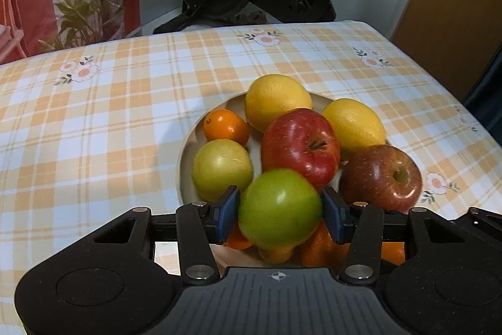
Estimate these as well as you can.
Question: Any idea how wide the green apple at pixel x=279, y=208 is?
A. 40 mm
B. 20 mm
Answer: A

Question: Which one is less deep in the scene, the red apple at pixel x=299, y=141 or the green apple at pixel x=279, y=208?
A. the red apple
B. the green apple
Answer: B

